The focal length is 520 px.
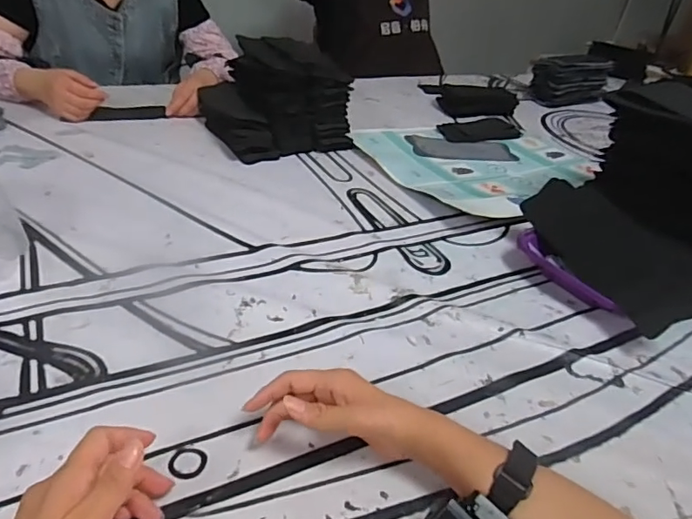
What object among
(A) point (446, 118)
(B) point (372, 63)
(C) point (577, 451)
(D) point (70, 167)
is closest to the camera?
(C) point (577, 451)

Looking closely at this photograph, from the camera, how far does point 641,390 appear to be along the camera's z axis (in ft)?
1.788

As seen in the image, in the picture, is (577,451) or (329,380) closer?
(329,380)

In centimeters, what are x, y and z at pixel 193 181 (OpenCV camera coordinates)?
(-23.7, -12.2, 80.8)

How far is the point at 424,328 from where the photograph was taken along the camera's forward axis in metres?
0.602

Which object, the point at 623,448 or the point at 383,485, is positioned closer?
the point at 383,485

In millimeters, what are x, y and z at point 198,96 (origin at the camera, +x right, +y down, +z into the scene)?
(-282, -312, 988)

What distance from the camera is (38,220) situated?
2.189 feet

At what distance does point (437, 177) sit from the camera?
35.31 inches

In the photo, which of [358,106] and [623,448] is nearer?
[623,448]

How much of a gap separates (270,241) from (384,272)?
0.540ft

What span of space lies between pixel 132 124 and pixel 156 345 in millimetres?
574

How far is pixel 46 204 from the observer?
70.2cm

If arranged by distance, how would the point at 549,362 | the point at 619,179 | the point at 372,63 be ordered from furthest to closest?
1. the point at 372,63
2. the point at 619,179
3. the point at 549,362

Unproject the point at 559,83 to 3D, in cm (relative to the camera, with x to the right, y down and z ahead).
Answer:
(51.5, -42.5, 124.6)

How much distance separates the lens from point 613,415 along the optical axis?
20.43 inches

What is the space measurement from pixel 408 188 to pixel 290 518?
57.8 centimetres

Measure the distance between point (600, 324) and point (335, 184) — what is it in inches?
17.62

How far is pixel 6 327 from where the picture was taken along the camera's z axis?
524mm

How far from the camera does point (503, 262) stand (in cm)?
72.2

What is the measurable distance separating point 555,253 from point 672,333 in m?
0.166

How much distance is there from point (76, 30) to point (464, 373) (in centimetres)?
109.2

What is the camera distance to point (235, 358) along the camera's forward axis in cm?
53.0
